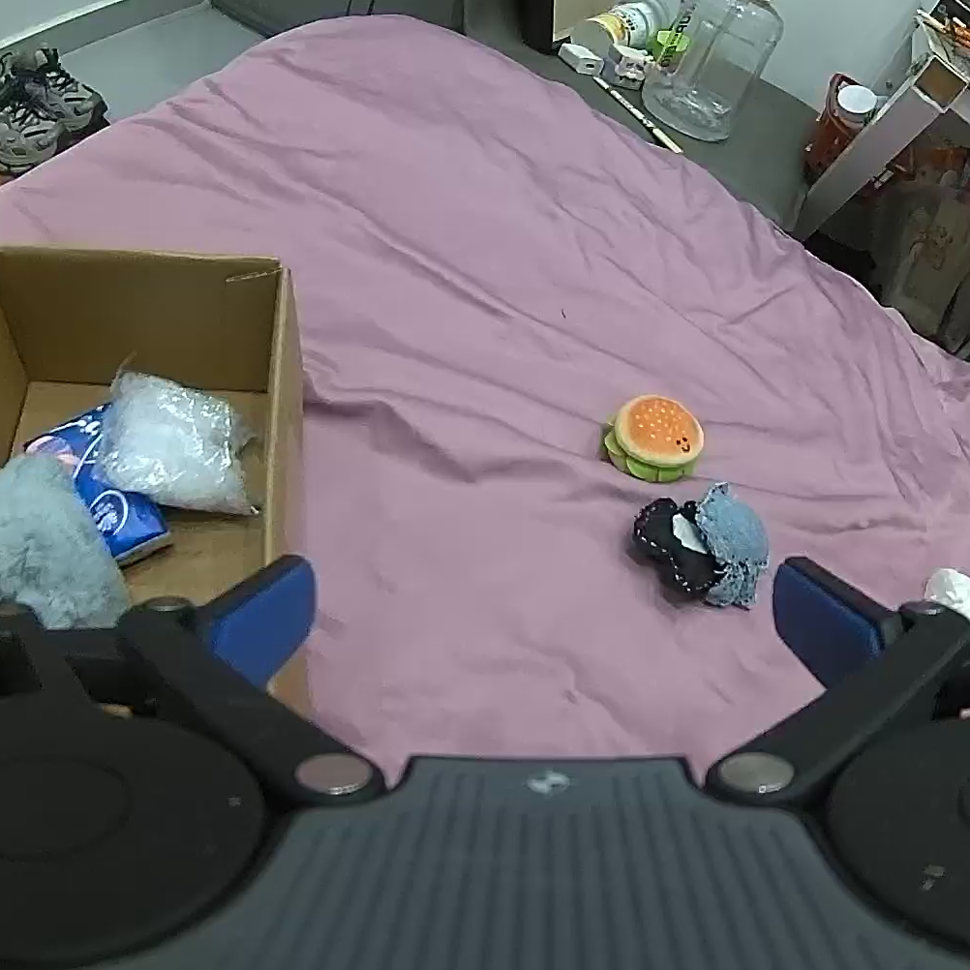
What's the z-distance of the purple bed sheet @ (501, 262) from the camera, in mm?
478
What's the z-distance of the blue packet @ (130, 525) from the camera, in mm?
269
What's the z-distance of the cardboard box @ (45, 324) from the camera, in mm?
284
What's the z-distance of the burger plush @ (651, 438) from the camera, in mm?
389
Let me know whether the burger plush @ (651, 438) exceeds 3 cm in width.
Yes.
